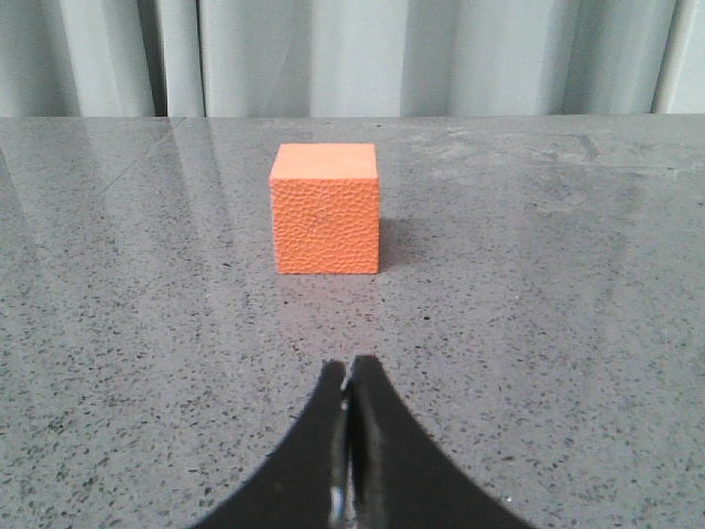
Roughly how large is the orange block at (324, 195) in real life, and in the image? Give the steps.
True size: about 8.2 cm
Edge pixels: (324, 143), (324, 273)
Size in pixels = 273 - 143 = 130 px
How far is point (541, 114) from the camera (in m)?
0.652
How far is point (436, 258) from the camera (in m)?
0.332
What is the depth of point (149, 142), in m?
0.549
